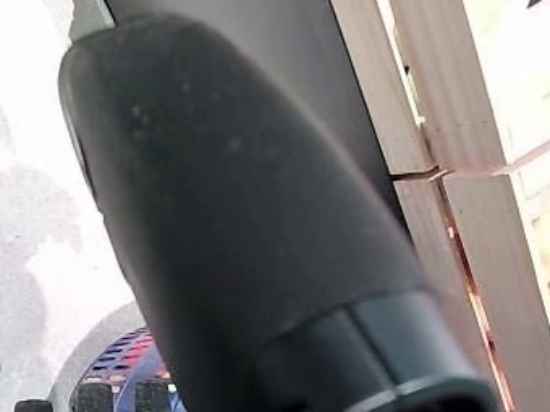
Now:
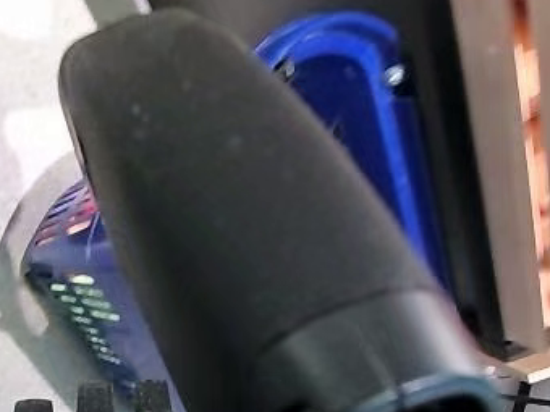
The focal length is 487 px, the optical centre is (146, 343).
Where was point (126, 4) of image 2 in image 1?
hidden
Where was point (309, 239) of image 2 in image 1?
on the gripper
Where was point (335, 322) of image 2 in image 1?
on the gripper
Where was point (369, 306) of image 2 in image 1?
on the gripper
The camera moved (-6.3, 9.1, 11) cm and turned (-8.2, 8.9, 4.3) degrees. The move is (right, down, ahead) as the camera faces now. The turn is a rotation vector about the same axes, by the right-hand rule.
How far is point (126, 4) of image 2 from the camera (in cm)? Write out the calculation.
In image 1: hidden, so can't triangulate
Depth by eye ≈ 58.0 cm
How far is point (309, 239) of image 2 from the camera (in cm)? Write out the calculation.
In image 1: it moves with the camera, so can't triangulate
Depth by eye ≈ 5.5 cm
